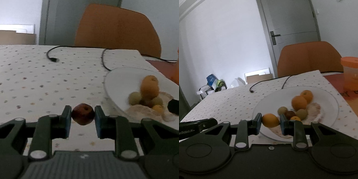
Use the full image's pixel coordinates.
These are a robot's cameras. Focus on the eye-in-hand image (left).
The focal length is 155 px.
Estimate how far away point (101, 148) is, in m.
0.197
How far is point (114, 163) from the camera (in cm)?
5.3
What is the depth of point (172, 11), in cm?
94.4
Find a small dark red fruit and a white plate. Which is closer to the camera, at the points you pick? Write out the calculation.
Small dark red fruit: at (83, 113), depth ≈ 14.0 cm
White plate: at (119, 79), depth ≈ 32.6 cm
Compare the depths: 14.0 < 32.6
Closer to the camera: small dark red fruit
